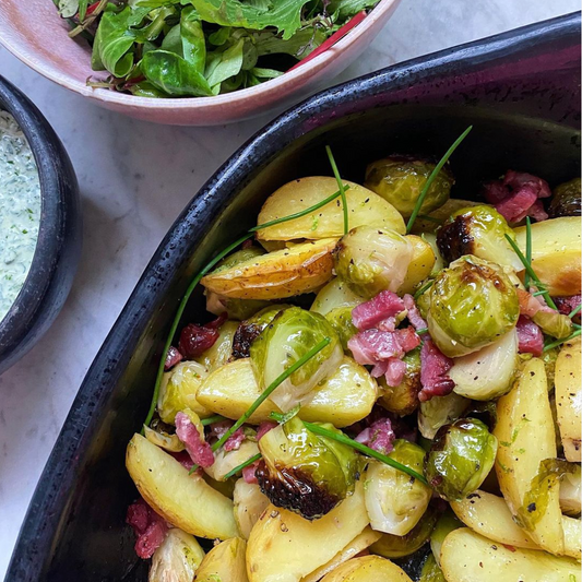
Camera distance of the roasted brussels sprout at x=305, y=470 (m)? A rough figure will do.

~0.35 metres

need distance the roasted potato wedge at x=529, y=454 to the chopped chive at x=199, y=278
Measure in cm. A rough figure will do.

~13 centimetres

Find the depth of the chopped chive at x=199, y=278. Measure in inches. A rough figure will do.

~15 inches

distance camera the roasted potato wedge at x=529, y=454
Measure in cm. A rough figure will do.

~36 centimetres

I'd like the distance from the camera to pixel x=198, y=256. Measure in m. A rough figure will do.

~0.38 metres

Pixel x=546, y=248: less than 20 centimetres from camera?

Nope

